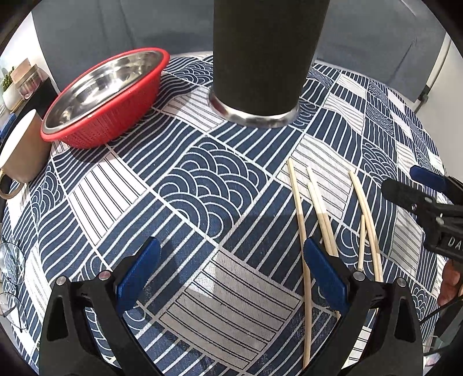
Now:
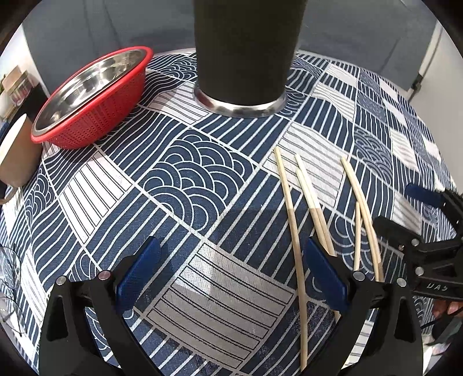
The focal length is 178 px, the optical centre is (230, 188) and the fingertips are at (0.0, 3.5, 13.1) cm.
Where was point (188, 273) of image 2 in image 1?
[202, 278]
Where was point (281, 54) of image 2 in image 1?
[299, 63]
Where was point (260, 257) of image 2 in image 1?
[271, 265]
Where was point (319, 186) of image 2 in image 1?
[328, 199]
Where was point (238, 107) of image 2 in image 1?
[251, 116]
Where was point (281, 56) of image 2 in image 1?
[298, 65]
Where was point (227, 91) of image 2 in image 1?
[242, 99]
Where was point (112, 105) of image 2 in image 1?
[127, 108]
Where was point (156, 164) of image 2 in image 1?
[171, 170]
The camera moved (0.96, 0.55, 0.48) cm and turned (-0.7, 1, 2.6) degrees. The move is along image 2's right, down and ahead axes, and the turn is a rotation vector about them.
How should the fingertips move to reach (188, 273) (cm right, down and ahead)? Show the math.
Match in image 1: (202, 278)
Lens distortion: too large to triangulate
Estimated depth ≈ 10.6 cm
Right of the camera ≈ -2.8 cm
Down from the camera ≈ 5.6 cm
Offset = (right, down, depth) - fingertips = (-2.8, 5.6, 10.6) - (0.0, 3.5, 13.1) = (-2.8, 2.1, -2.5) cm
If I closed now, would that point be between the fingertips? maybe
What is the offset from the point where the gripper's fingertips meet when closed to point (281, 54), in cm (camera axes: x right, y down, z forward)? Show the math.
Match in image 1: (299, 63)
Lens distortion: too large to triangulate
Estimated depth ≈ 12.3 cm
Right of the camera ≈ 4.7 cm
Down from the camera ≈ -12.2 cm
Offset = (right, down, depth) - fingertips = (4.7, -12.2, 12.3) - (0.0, 3.5, 13.1) = (4.7, -15.7, -0.8) cm
If I closed now, would that point be between the fingertips? no
